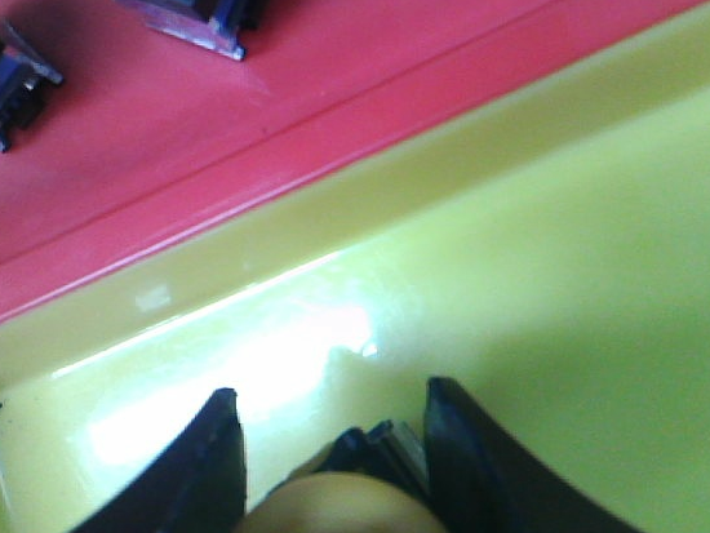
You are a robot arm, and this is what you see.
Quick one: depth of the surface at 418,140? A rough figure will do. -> About 15 centimeters.
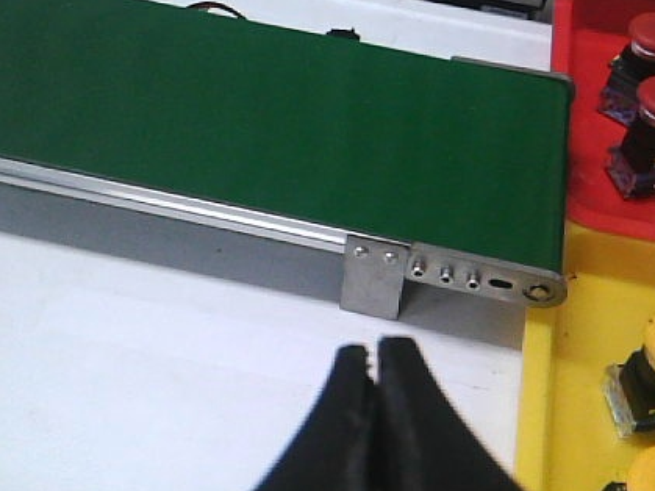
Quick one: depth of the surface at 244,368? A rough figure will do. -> About 42 centimeters.
